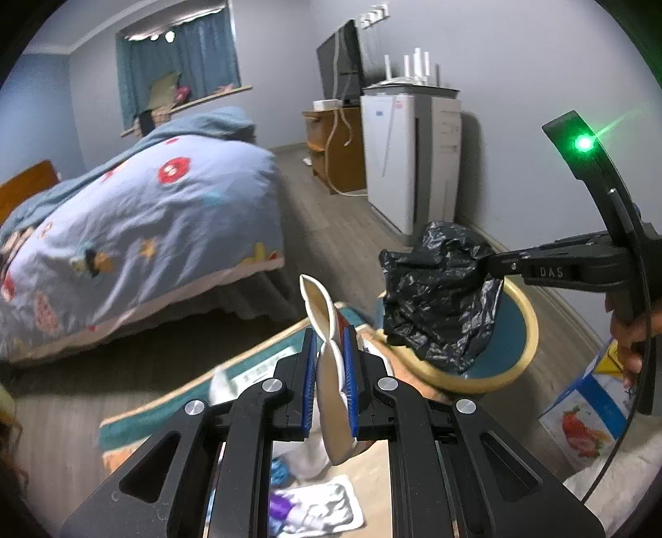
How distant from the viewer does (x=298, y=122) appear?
2.563 meters

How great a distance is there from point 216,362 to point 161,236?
0.382m

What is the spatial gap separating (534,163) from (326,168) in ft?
3.484

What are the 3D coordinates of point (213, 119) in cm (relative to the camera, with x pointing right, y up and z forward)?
(-32.3, 42.2, 54.9)

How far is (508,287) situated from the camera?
37.6 cm

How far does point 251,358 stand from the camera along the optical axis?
14.21 inches

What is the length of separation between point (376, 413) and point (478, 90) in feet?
3.242

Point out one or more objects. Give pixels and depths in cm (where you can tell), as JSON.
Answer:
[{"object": "flattened paper cup", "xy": [327, 331], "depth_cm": 11.5}, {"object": "crumpled white wrapper", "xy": [331, 505]}, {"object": "round bin", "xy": [521, 331], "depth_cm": 32.6}, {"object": "crumpled black trash bag", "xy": [435, 290], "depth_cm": 21.3}, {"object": "blue quilt", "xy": [145, 215], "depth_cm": 39.8}]

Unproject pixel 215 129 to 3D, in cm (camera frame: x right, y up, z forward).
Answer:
(-30.9, 38.5, 54.9)

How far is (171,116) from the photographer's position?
2.013 meters

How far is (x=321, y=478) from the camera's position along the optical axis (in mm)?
222

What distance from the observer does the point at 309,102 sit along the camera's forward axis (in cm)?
243.8

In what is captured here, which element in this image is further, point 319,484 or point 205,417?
point 319,484

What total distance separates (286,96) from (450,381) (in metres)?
3.029

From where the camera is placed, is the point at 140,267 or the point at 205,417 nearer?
the point at 205,417

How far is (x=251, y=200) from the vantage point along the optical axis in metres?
0.413

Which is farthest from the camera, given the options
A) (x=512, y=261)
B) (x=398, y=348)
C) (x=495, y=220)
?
(x=495, y=220)

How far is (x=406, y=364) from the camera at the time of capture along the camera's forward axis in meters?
0.307
